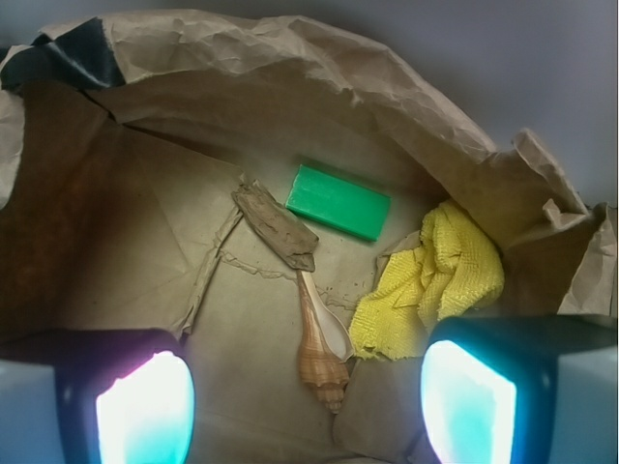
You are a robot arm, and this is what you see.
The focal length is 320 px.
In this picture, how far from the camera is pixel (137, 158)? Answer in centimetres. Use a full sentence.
Along the camera's viewing axis, pixel (137, 158) is 20.8 centimetres out.
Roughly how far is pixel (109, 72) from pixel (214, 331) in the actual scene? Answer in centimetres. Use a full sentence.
The straight-line distance between pixel (109, 72) and pixel (214, 331) is 15.1 centimetres.
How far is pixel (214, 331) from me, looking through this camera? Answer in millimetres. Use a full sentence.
Measured from the camera, pixel (214, 331) is 199 millimetres away.
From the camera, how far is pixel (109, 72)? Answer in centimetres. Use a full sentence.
The distance from the camera to pixel (109, 72) is 10.0 centimetres.
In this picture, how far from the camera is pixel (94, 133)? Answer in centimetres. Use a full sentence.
Along the camera's viewing axis, pixel (94, 133) is 18.3 centimetres out.
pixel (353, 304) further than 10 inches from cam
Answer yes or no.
no
